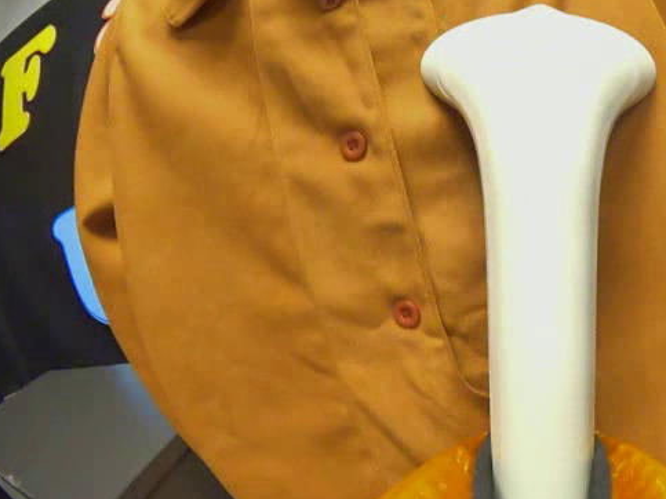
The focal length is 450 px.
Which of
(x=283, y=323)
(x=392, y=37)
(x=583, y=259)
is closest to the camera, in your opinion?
(x=583, y=259)

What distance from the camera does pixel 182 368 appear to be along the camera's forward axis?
0.29m

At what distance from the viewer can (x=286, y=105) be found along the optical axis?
24.7 cm

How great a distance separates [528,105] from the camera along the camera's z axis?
13.7cm

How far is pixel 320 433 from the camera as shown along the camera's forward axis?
26.5 cm

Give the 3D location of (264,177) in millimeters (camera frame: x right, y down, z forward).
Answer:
(-42, -45, 256)

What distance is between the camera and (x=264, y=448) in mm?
275

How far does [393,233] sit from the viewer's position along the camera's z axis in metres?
0.23

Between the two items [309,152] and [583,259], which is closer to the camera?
[583,259]

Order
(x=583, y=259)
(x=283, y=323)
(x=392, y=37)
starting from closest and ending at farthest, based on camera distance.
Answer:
(x=583, y=259), (x=392, y=37), (x=283, y=323)

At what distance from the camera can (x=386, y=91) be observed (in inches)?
8.83

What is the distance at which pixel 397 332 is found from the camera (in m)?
0.24

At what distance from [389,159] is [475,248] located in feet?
0.23

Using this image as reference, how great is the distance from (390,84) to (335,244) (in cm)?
10.0

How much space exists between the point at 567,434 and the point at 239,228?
0.21 meters

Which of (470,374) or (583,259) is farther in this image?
(470,374)

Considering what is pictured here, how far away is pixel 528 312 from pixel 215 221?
0.20 meters

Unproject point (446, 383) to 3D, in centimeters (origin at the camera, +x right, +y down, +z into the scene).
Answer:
(5.5, 8.2, 22.6)

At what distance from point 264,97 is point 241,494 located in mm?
288

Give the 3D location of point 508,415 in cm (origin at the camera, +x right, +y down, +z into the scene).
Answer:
(4.5, 5.4, 11.1)

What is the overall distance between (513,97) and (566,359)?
0.10 m

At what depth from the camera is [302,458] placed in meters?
0.27

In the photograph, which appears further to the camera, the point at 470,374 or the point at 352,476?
the point at 352,476
